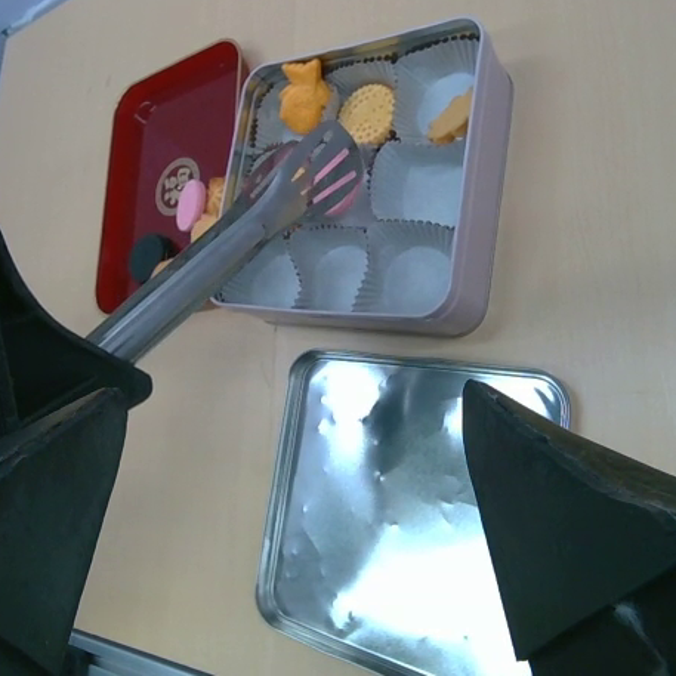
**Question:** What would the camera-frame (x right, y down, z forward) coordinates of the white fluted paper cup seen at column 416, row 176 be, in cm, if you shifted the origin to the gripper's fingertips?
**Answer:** (7.4, -11.7, 23.7)

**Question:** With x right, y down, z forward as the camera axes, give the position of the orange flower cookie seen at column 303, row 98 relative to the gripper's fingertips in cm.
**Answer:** (-0.1, -18.3, 27.1)

